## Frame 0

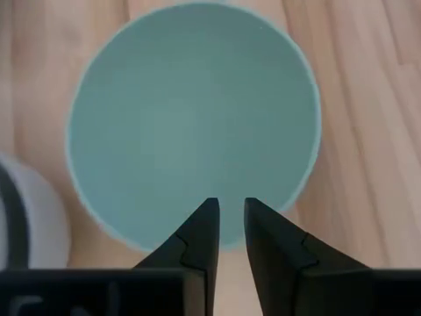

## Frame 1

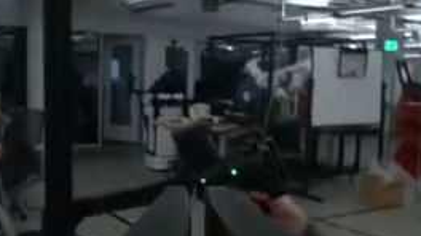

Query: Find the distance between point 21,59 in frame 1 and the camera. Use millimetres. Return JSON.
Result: {"value_mm": 4728}
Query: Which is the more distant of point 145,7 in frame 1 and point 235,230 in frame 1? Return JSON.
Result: {"value": "point 145,7 in frame 1"}
